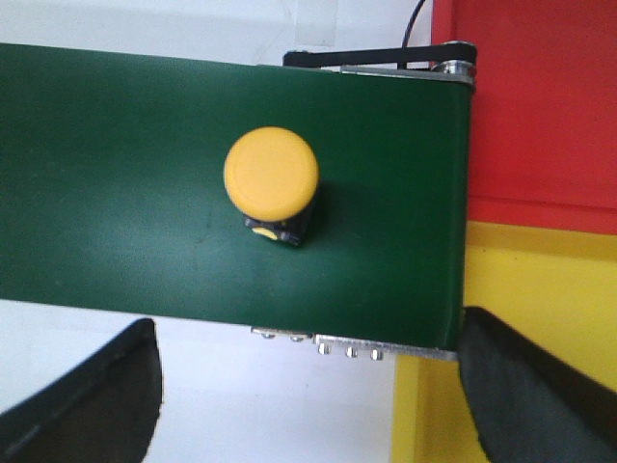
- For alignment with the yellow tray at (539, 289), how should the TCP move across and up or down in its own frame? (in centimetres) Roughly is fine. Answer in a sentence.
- To center the yellow tray at (539, 289) on the tool axis, the gripper moves 15 centimetres right and 8 centimetres down.
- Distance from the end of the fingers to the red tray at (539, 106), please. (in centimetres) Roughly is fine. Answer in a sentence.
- Measured from the fingertips, the red tray at (539, 106) is 30 centimetres away.
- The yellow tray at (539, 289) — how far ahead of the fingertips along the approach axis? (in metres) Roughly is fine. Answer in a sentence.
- Measured along the approach axis, the fingertips are short of the yellow tray at (539, 289) by 0.18 metres.
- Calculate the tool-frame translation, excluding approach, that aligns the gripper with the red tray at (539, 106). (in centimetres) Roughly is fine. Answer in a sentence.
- In the tool frame, pointing the fingers straight at the red tray at (539, 106) calls for a shift of 16 centimetres right and 3 centimetres up.
